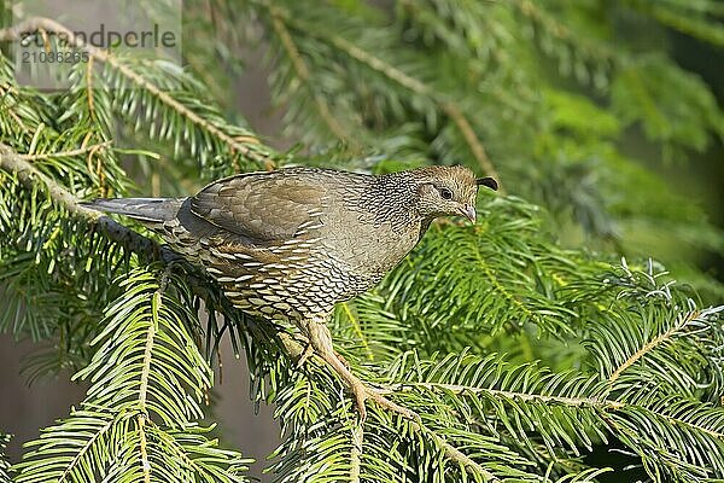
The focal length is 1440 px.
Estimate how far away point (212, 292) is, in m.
0.88
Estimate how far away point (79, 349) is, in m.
0.95
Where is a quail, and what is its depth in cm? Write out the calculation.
Position in the image: (304, 238)
Edge pixels: (87, 205), (474, 220)
Apparent span = √((474 − 87)² + (220 − 205)²) = 387 px
Physical span ≈ 23.5 cm
Depth = focal length × physical span ÷ apparent span = 1440 × 23.5 ÷ 387 = 87.4 cm
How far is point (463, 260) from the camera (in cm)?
94.1
